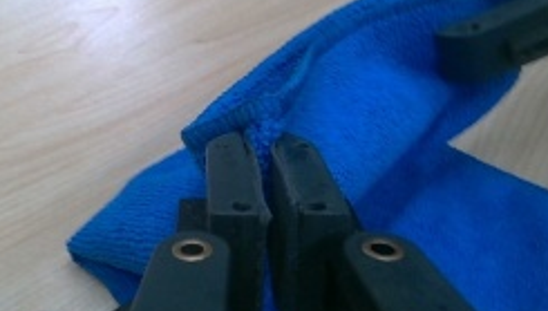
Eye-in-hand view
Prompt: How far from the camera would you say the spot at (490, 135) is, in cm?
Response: Looks like 25.5cm.

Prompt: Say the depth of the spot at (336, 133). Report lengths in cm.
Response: 13.1cm.

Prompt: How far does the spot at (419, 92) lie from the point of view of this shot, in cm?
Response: 16.1cm from the camera.

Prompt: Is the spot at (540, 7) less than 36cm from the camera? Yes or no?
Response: yes

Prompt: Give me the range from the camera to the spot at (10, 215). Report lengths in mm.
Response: Its depth is about 173mm.

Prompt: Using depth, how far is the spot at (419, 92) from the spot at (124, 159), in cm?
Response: They're about 11.7cm apart.

